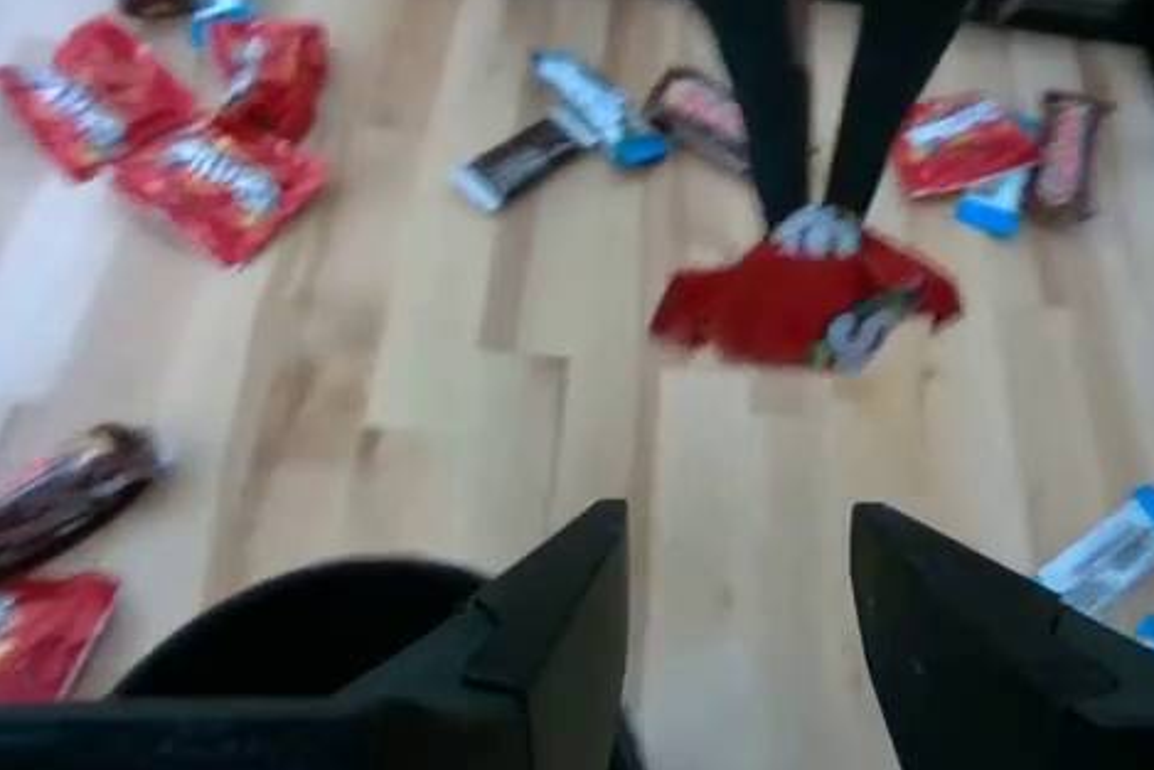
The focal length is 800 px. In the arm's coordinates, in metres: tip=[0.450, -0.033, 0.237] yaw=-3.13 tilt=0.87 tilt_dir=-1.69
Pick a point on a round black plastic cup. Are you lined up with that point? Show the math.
Round black plastic cup: pixel (372, 601)
Where the gripper would land if lowered straight down: (615, 734)
Error right in the picture ≈ -0.079 m
Error up in the picture ≈ 0.025 m
Picture right, in the arm's axes = (cos(yaw), sin(yaw)) = (cos(-3.13), sin(-3.13)) = (-1.000, -0.012)
Picture up, in the arm's axes = (-sin(yaw), cos(yaw)) = (0.012, -1.000)
Move = error right · picture right + error up · picture up = -0.079 · (-1.000, -0.012) + 0.025 · (0.012, -1.000) = (0.079, -0.024) m
New position = tip + move = (0.450, -0.033) + (0.079, -0.024) = (0.529, -0.057) m
Distance to move = √(0.079² + (-0.024)²) = 0.083 m
Lined up (within 0.02 m)? 0.083 ≥ 0.02, so no
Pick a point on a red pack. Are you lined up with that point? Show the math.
Red pack: pixel (99, 102)
Where the gripper would land if lowered straight down: (615, 734)
Error right in the picture ≈ -0.271 m
Error up in the picture ≈ 0.287 m
Picture right, in the arm's axes = (cos(yaw), sin(yaw)) = (cos(-3.13), sin(-3.13)) = (-1.000, -0.012)
Picture up, in the arm's axes = (-sin(yaw), cos(yaw)) = (0.012, -1.000)
Move = error right · picture right + error up · picture up = -0.271 · (-1.000, -0.012) + 0.287 · (0.012, -1.000) = (0.274, -0.284) m
New position = tip + move = (0.450, -0.033) + (0.274, -0.284) = (0.724, -0.317) m
Distance to move = √(0.274² + (-0.284)²) = 0.395 m
Lined up (within 0.02 m)? 0.395 ≥ 0.02, so no
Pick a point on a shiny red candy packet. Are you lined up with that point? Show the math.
Shiny red candy packet: pixel (963, 143)
Where the gripper would land if lowered straight down: (615, 734)
Error right in the picture ≈ 0.189 m
Error up in the picture ≈ 0.314 m
Picture right, in the arm's axes = (cos(yaw), sin(yaw)) = (cos(-3.13), sin(-3.13)) = (-1.000, -0.012)
Picture up, in the arm's axes = (-sin(yaw), cos(yaw)) = (0.012, -1.000)
Move = error right · picture right + error up · picture up = 0.189 · (-1.000, -0.012) + 0.314 · (0.012, -1.000) = (-0.185, -0.316) m
New position = tip + move = (0.450, -0.033) + (-0.185, -0.316) = (0.265, -0.349) m
Distance to move = √((-0.185)² + (-0.316)²) = 0.366 m
Lined up (within 0.02 m)? 0.366 ≥ 0.02, so no
